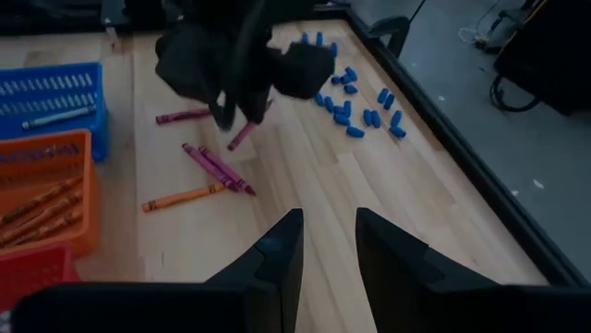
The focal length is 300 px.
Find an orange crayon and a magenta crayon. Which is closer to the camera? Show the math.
Orange crayon: pixel (154, 204), depth ≈ 30.5 cm
Magenta crayon: pixel (208, 166), depth ≈ 34.1 cm
Compare the depths: 30.5 < 34.1
Closer: orange crayon
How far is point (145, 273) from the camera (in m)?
0.27
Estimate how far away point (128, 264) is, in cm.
27.0
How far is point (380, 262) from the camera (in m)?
0.08
